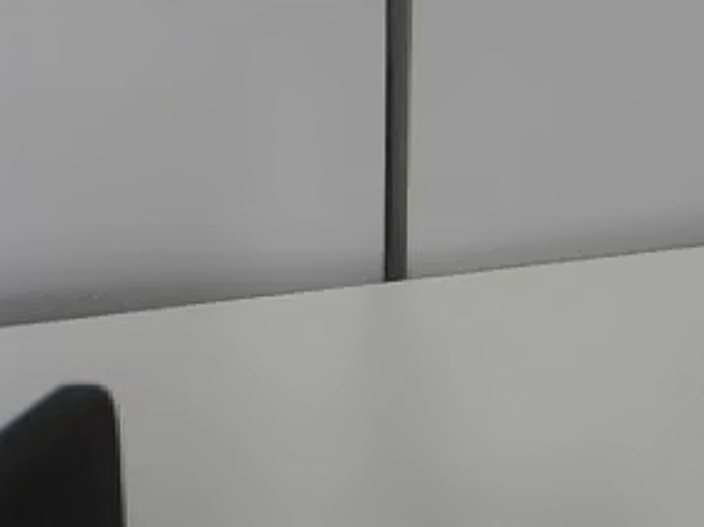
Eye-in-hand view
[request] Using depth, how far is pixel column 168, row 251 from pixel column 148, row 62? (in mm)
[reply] 79 millimetres
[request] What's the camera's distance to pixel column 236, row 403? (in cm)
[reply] It's 39.2 centimetres away.
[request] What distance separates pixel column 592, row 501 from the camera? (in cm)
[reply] Estimated at 36.2 centimetres.
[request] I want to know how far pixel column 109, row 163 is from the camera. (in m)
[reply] Around 0.384 metres.
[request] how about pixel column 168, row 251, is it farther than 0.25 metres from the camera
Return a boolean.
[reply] true
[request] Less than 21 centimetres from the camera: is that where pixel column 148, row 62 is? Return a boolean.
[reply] false
